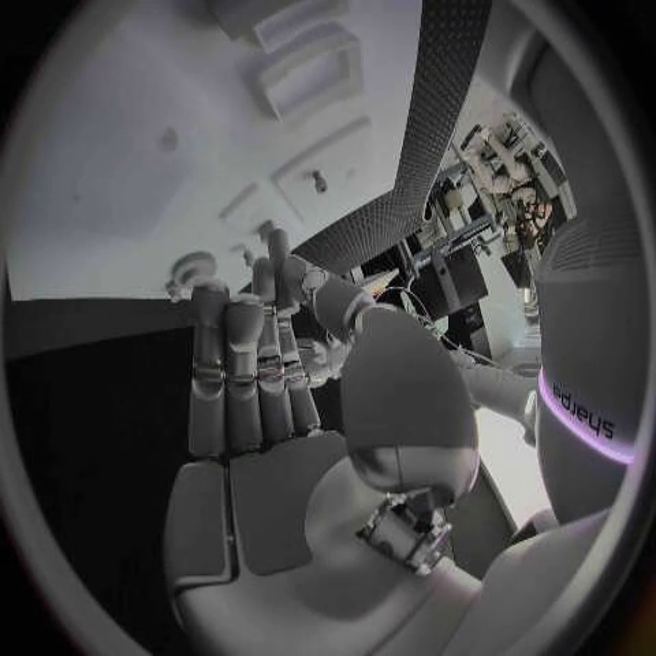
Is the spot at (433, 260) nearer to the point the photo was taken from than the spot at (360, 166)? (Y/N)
N

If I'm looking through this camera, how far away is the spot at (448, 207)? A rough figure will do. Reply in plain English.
985 mm or so.

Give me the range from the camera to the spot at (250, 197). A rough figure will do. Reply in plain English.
167 mm from the camera.

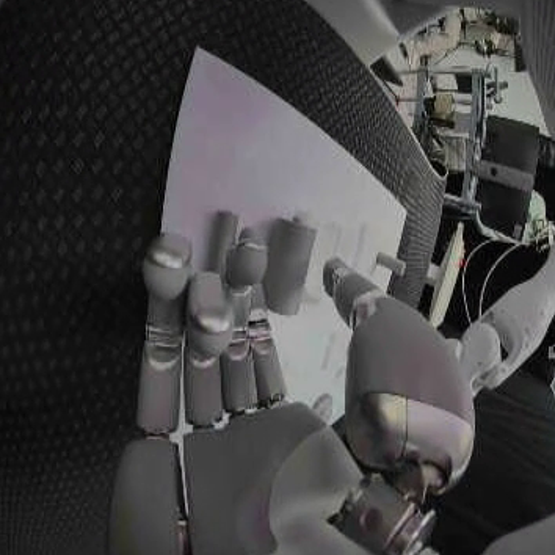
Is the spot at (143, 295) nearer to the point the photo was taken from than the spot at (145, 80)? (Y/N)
N

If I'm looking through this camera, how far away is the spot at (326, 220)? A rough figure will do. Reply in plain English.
207 mm or so.

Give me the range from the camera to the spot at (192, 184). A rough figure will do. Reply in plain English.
122 mm from the camera.

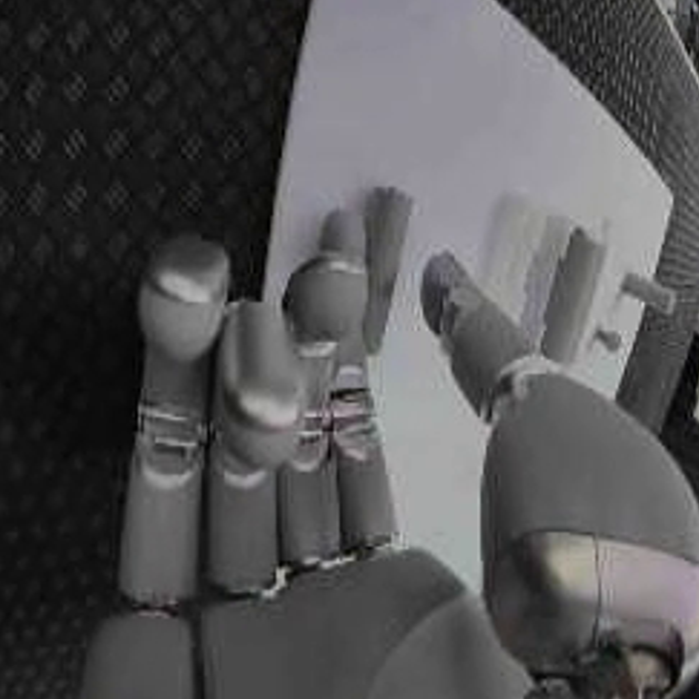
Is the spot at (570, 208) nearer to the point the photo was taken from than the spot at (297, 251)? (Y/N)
N

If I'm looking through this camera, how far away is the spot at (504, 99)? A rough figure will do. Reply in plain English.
151 mm or so.

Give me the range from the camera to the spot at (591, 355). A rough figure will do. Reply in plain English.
272 mm from the camera.

